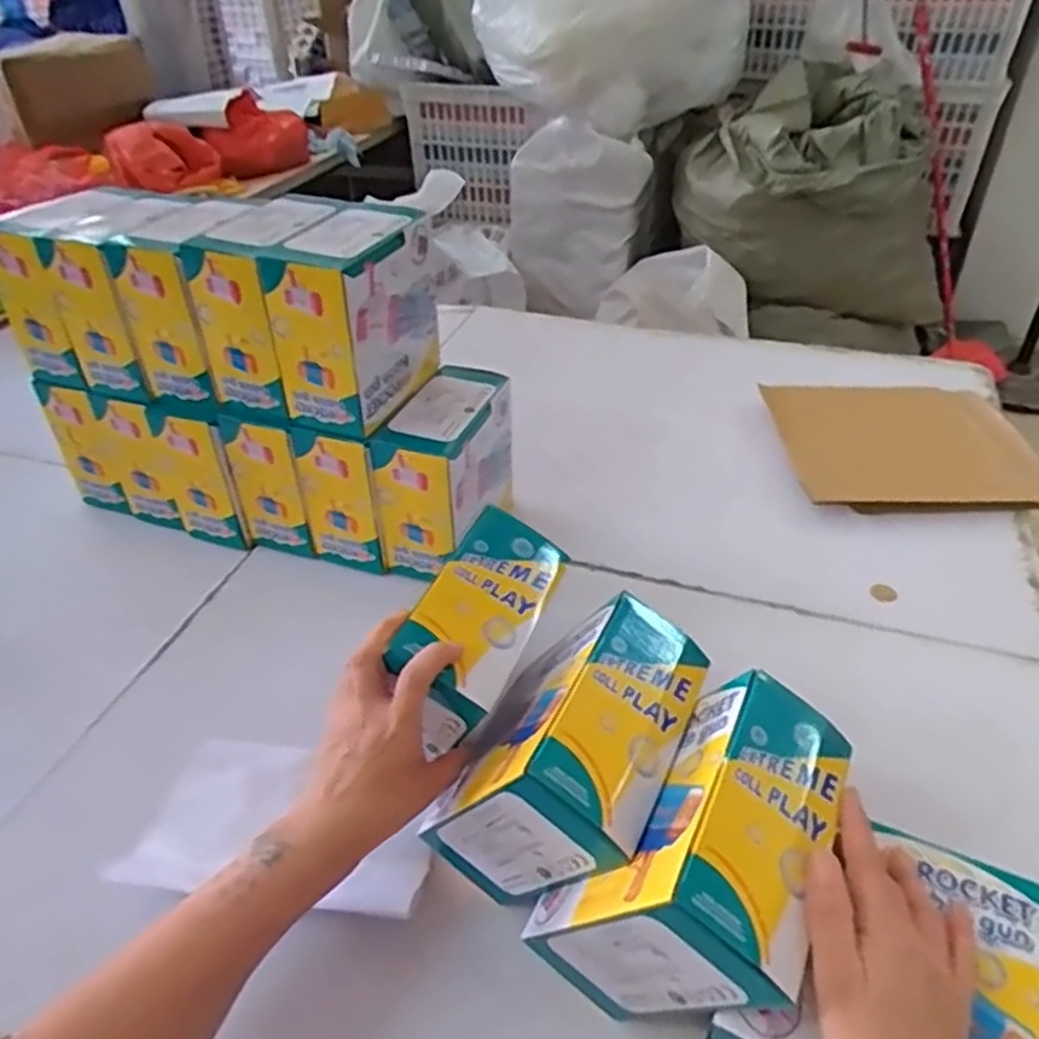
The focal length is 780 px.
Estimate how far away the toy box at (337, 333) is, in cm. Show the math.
Edges: (352, 203), (350, 436)
True size ≈ 21.6 cm
Apparent size = √((352 − 350)² + (436 − 203)²) = 233 px
Distance = focal length × true size / apparent size = 780 × 21.6 / 233 = 72.3 cm
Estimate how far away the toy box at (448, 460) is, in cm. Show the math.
Edges: (438, 370), (436, 574)
True size ≈ 21.0 cm
Apparent size = √((438 − 436)² + (574 − 370)²) = 204 px
Distance = focal length × true size / apparent size = 780 × 21.0 / 204 = 80.3 cm
